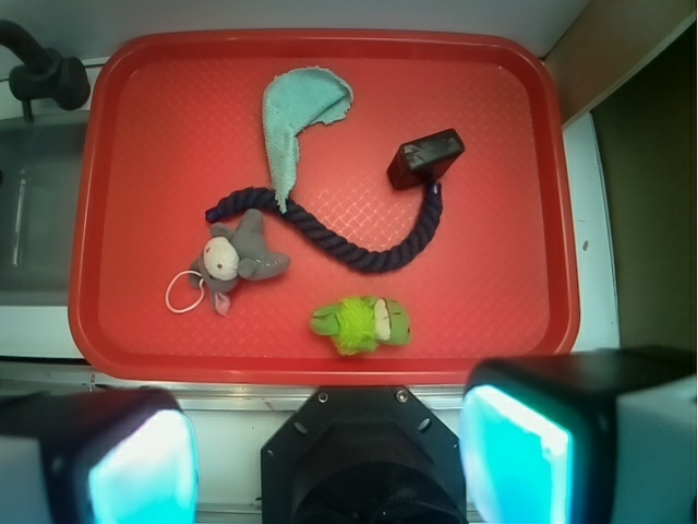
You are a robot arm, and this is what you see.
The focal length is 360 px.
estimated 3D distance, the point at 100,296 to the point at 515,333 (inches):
13.3
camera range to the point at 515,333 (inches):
11.4
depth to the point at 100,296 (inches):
11.2
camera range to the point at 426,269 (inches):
11.6
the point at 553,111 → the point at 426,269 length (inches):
7.4
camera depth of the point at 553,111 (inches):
12.2
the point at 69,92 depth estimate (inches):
11.3
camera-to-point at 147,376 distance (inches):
10.5
